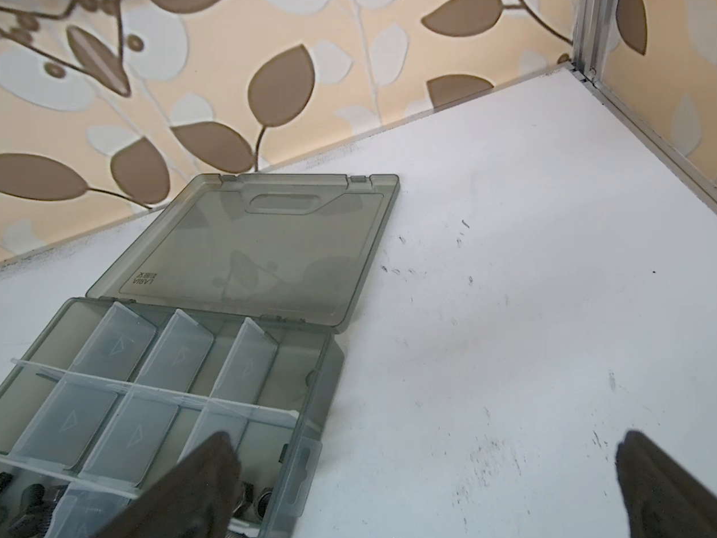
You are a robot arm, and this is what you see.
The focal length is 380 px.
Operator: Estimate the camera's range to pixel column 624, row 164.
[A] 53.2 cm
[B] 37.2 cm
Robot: [B]
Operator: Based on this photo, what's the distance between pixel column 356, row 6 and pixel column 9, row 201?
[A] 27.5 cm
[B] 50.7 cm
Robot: [B]
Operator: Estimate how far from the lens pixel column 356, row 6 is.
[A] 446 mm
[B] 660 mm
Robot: [A]
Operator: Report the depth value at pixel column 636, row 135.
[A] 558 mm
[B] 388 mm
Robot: [B]
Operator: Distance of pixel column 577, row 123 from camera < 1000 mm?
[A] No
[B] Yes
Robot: [B]
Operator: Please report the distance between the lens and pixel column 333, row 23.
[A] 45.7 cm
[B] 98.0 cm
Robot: [A]
